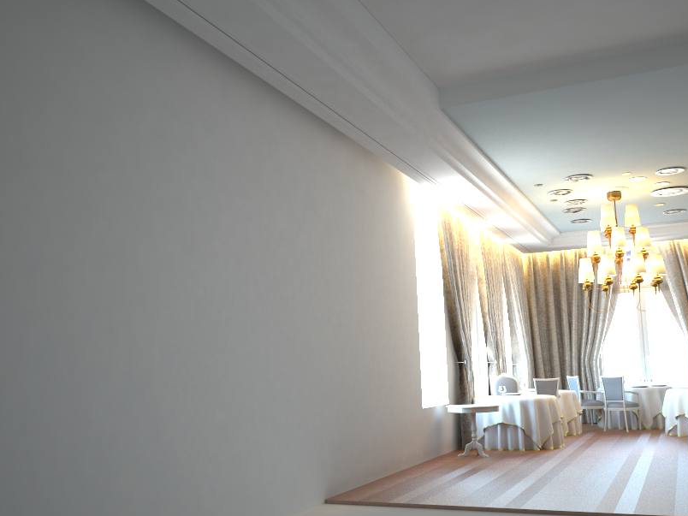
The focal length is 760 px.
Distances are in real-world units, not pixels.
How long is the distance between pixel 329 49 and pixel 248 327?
8.41ft

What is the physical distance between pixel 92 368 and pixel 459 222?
943cm

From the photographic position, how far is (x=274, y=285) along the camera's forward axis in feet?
24.2

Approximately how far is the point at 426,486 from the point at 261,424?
106 inches

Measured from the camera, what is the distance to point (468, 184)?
11414mm

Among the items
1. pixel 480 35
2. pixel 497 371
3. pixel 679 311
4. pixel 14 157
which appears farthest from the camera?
pixel 679 311

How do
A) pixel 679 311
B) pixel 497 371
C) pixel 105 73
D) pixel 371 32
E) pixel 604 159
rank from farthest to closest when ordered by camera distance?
pixel 679 311, pixel 497 371, pixel 604 159, pixel 371 32, pixel 105 73

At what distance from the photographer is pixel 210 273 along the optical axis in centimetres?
639

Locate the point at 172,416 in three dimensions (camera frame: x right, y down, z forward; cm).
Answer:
(-131, 120, 573)

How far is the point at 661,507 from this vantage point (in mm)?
7070

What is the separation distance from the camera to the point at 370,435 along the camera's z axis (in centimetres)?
926

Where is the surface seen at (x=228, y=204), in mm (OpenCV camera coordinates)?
(-1027, -473, 6754)

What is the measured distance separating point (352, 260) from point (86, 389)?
4771 millimetres

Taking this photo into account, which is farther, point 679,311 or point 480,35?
point 679,311

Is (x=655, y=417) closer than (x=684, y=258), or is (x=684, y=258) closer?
(x=655, y=417)

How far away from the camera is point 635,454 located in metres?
11.2

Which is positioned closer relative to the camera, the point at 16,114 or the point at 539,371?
the point at 16,114

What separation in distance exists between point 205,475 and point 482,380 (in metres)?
9.86

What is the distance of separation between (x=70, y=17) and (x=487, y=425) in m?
9.45

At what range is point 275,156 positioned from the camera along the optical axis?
7647mm

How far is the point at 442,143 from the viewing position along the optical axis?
970 centimetres

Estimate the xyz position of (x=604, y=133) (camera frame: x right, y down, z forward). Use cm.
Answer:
(341, -162, 1004)

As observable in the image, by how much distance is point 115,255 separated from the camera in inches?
209
